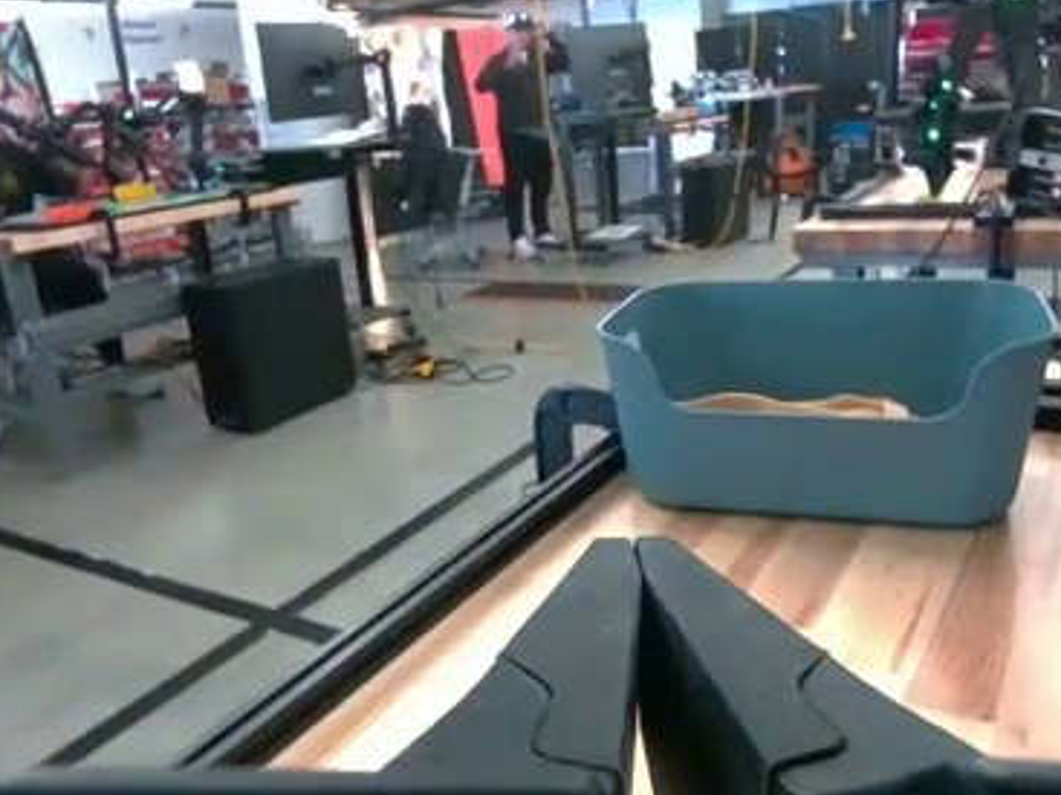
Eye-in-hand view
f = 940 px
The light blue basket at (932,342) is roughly 24.6 cm across.
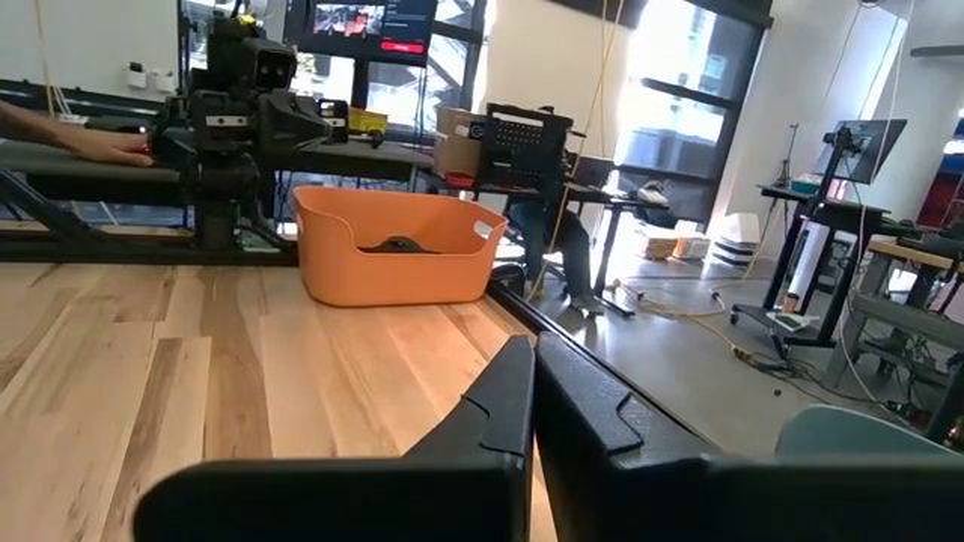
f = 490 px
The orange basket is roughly 24.6 cm across.
